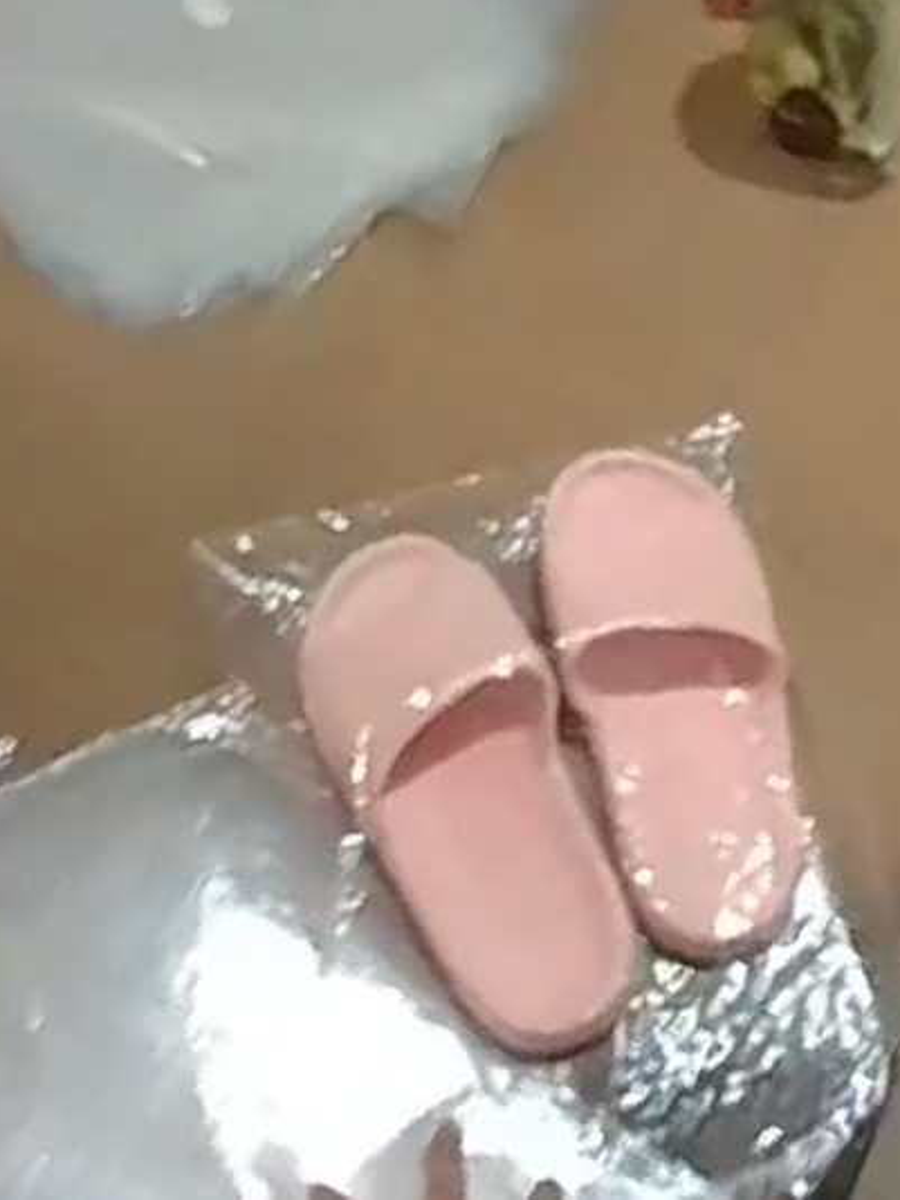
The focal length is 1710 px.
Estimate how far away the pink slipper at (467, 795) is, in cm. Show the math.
Edge pixels: (357, 551), (601, 1038)
Physical size parallel to the image plane ≈ 25.1 cm
Size in pixels = √((601 - 357)² + (1038 - 551)²) = 545 px
Distance = focal length · physical size / size in pixels = 1710 · 25.1 / 545 = 78.8 cm
